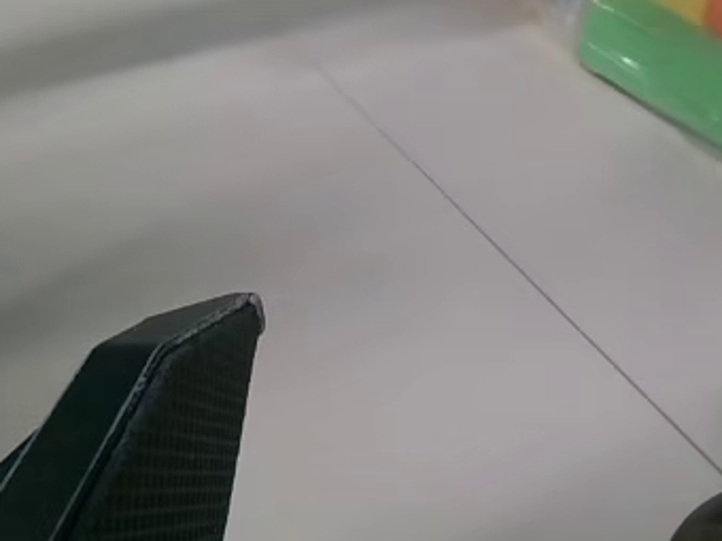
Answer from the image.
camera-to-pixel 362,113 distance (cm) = 52
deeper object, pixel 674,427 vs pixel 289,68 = pixel 289,68
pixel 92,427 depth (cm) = 7
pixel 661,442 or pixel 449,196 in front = pixel 661,442
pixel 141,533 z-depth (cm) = 7
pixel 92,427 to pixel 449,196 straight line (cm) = 41
